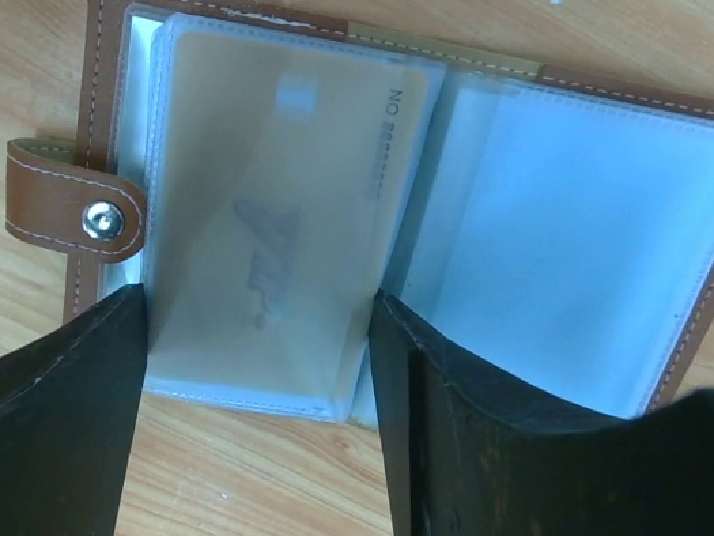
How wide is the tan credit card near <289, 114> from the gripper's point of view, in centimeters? 5.7 centimeters.
